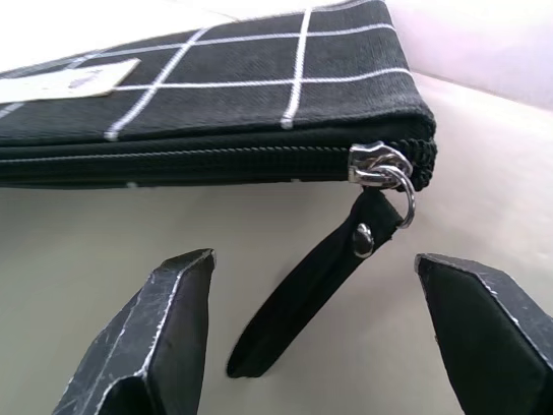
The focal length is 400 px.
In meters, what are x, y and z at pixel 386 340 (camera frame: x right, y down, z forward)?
(0.029, 0.035, 0.104)

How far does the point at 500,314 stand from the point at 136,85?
0.420 ft

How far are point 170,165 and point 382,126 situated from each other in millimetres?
53

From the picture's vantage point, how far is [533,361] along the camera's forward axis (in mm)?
59

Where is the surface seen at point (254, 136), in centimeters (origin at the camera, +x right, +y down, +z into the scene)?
(-0.5, -1.7, 9.6)

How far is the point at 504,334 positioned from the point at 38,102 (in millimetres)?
161

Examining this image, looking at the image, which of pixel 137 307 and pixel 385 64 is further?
pixel 385 64

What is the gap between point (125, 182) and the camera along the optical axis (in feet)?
0.361

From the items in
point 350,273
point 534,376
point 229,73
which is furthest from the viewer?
point 229,73

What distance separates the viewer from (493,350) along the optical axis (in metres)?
0.067

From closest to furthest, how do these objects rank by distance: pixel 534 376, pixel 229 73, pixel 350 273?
1. pixel 534 376
2. pixel 350 273
3. pixel 229 73

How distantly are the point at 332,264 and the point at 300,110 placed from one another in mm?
39

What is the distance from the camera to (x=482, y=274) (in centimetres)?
7.6

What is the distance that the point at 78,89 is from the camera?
0.155 m

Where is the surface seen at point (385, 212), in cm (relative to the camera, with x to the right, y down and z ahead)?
(2.6, 0.1, 9.6)

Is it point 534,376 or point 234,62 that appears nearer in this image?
point 534,376

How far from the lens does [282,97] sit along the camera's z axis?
0.363ft

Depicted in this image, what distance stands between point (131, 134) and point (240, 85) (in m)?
0.035

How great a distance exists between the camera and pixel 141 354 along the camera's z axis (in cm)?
5.9

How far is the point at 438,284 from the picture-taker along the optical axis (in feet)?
0.301

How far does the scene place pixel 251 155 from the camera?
0.314 feet

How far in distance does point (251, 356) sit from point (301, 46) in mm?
108
